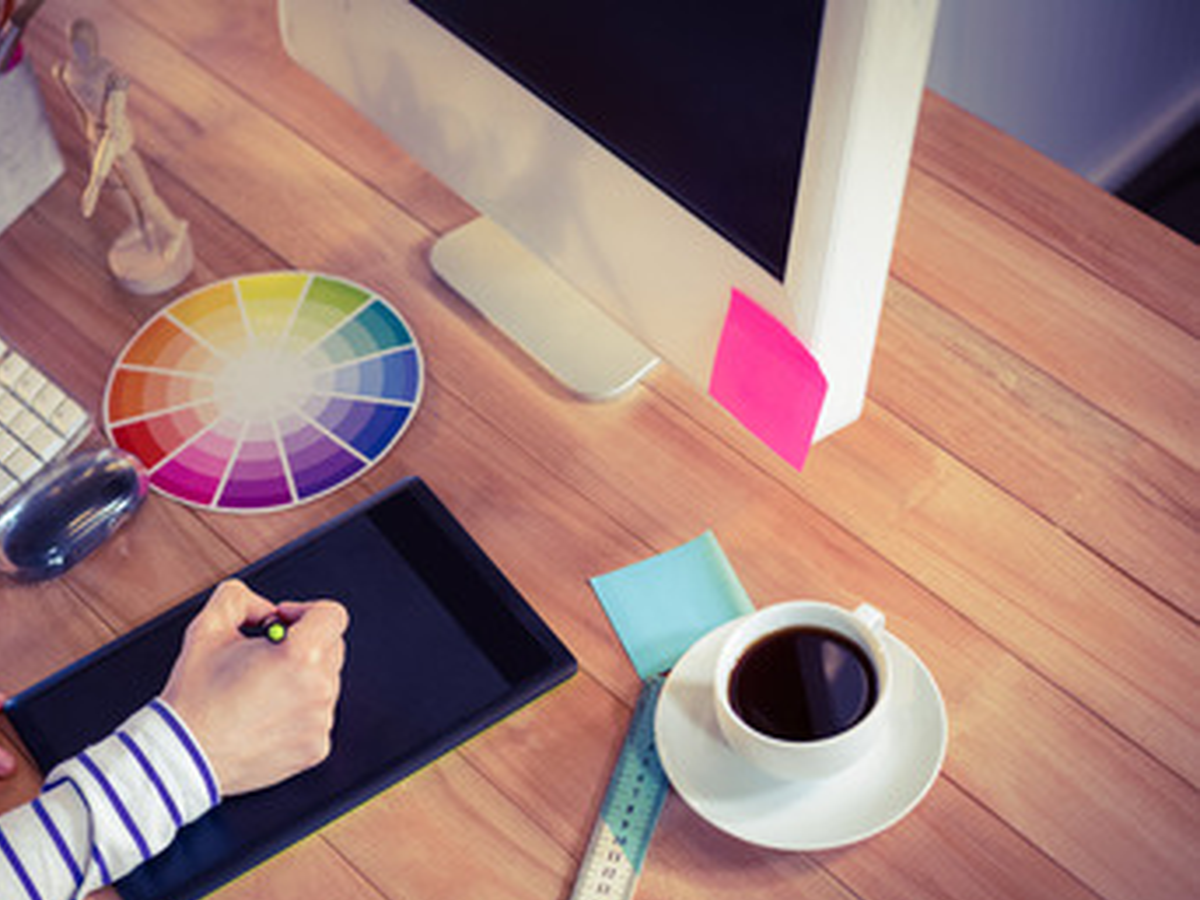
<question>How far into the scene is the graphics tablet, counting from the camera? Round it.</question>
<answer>roughly 1.2 m</answer>
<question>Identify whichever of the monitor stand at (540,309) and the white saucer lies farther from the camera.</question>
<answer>the monitor stand</answer>
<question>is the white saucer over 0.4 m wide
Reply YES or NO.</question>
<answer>NO</answer>
